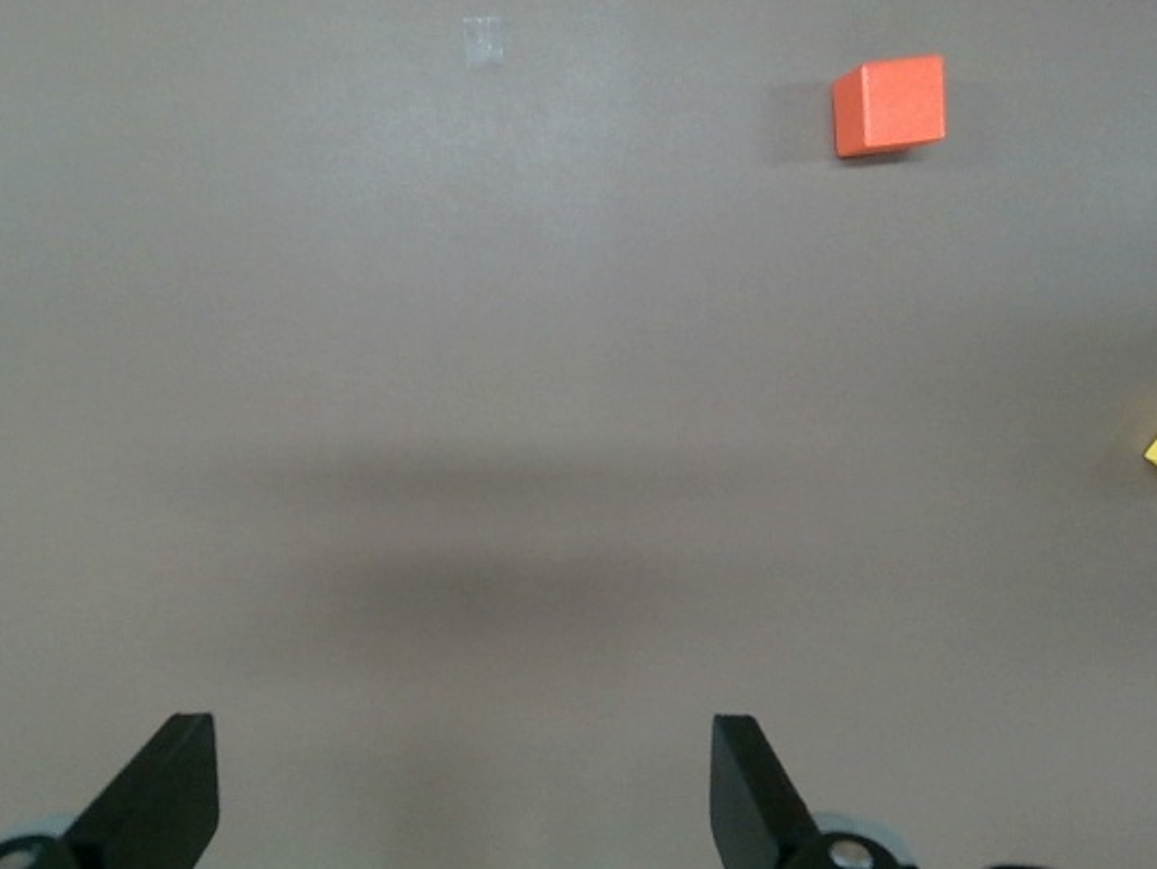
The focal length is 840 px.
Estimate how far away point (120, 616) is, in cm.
60.9
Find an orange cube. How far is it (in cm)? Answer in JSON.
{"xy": [891, 100], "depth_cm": 50.5}
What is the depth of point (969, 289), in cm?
57.2
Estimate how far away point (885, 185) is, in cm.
55.9
